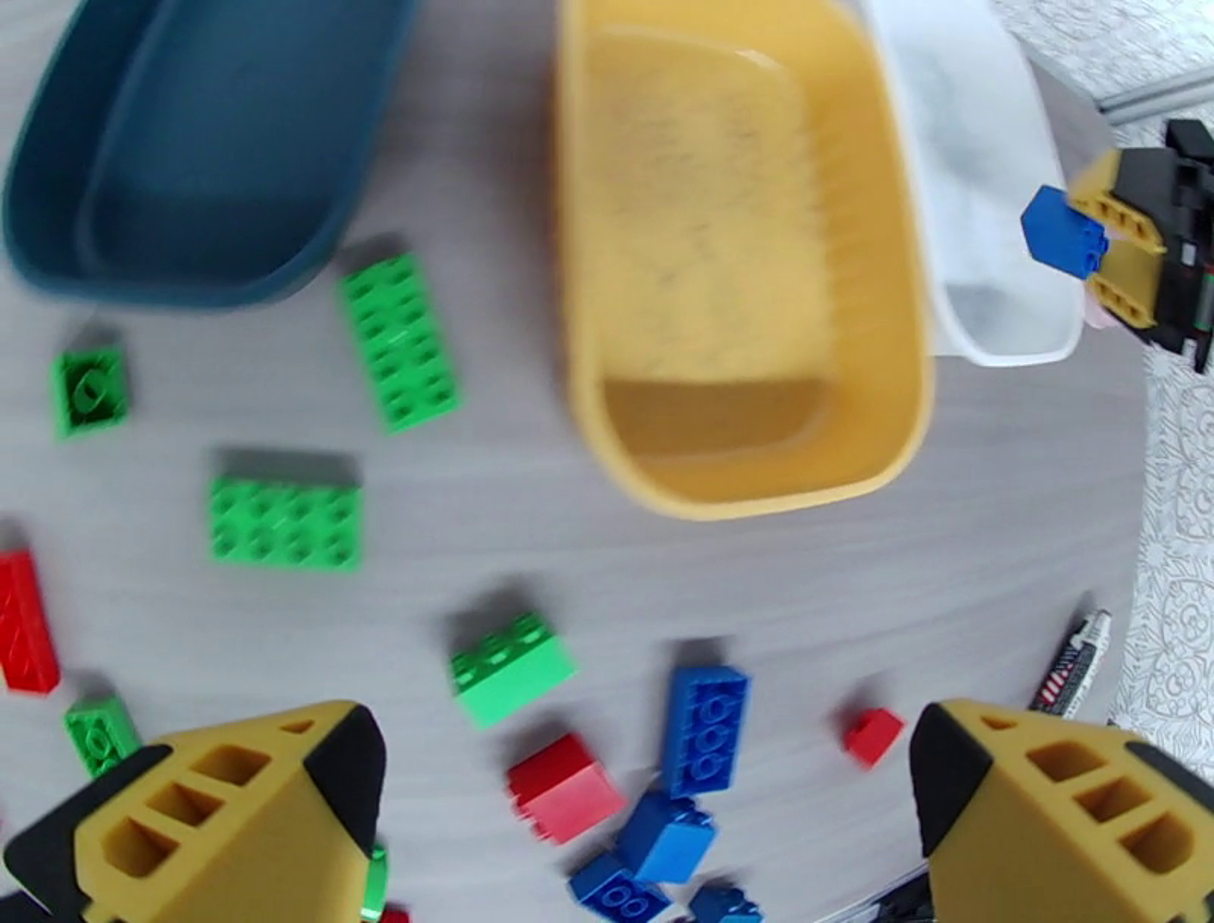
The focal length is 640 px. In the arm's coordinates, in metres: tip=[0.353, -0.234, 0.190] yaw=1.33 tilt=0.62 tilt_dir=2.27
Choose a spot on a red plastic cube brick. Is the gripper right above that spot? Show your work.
Red plastic cube brick: at (562, 790)
Spot straight below the gripper: (462, 569)
Gap right in the picture ≈ 0.032 m
Gap up in the picture ≈ -0.095 m
Picture right, in the arm's axes = (cos(yaw), sin(yaw)) = (cos(1.33), sin(1.33)) = (0.238, 0.971)
Picture up, in the arm's axes = (-sin(yaw), cos(yaw)) = (-0.971, 0.238)
Move = gap right × picture right + gap up × picture up = 0.032 × (0.238, 0.971) + (-0.095) × (-0.971, 0.238) = (0.100, 0.008) m
Goal = tip + move = (0.353, -0.234) + (0.100, 0.008) = (0.453, -0.226) m
Distance to move = √(0.100² + 0.008²) = 0.100 m
Lined up (within 0.02 m)? 0.100 ≥ 0.02, so no
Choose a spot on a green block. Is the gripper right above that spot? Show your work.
Green block: at (398, 334)
Spot straight below the gripper: (462, 569)
Gap right in the picture ≈ -0.029 m
Gap up in the picture ≈ 0.093 m
Picture right, in the arm's axes = (cos(yaw), sin(yaw)) = (cos(1.33), sin(1.33)) = (0.238, 0.971)
Picture up, in the arm's axes = (-sin(yaw), cos(yaw)) = (-0.971, 0.238)
Move = gap right × picture right + gap up × picture up = -0.029 × (0.238, 0.971) + 0.093 × (-0.971, 0.238) = (-0.097, -0.006) m
Goal = tip + move = (0.353, -0.234) + (-0.097, -0.006) = (0.256, -0.240) m
Distance to move = √((-0.097)² + (-0.006)²) = 0.097 m
Lined up (within 0.02 m)? 0.097 ≥ 0.02, so no
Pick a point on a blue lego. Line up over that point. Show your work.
Blue lego: at (1064, 239)
Spot straight below the gripper: (462, 569)
Gap right in the picture ≈ 0.271 m
Gap up in the picture ≈ 0.159 m
Picture right, in the arm's axes = (cos(yaw), sin(yaw)) = (cos(1.33), sin(1.33)) = (0.238, 0.971)
Picture up, in the arm's axes = (-sin(yaw), cos(yaw)) = (-0.971, 0.238)
Move = gap right × picture right + gap up × picture up = 0.271 × (0.238, 0.971) + 0.159 × (-0.971, 0.238) = (-0.090, 0.301) m
Goal = tip + move = (0.353, -0.234) + (-0.090, 0.301) = (0.263, 0.067) m
Distance to move = √((-0.090)² + 0.301²) = 0.314 m
Lined up already (within 0.02 m)? 0.314 ≥ 0.02, so no
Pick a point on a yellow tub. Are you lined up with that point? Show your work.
Yellow tub: at (744, 286)
Spot straight below the gripper: (462, 569)
Gap right in the picture ≈ 0.129 m
Gap up in the picture ≈ 0.128 m
Picture right, in the arm's axes = (cos(yaw), sin(yaw)) = (cos(1.33), sin(1.33)) = (0.238, 0.971)
Picture up, in the arm's axes = (-sin(yaw), cos(yaw)) = (-0.971, 0.238)
Move = gap right × picture right + gap up × picture up = 0.129 × (0.238, 0.971) + 0.128 × (-0.971, 0.238) = (-0.094, 0.156) m
Goal = tip + move = (0.353, -0.234) + (-0.094, 0.156) = (0.259, -0.078) m
Distance to move = √((-0.094)² + 0.156²) = 0.182 m
Lined up (within 0.02 m)? 0.182 ≥ 0.02, so no
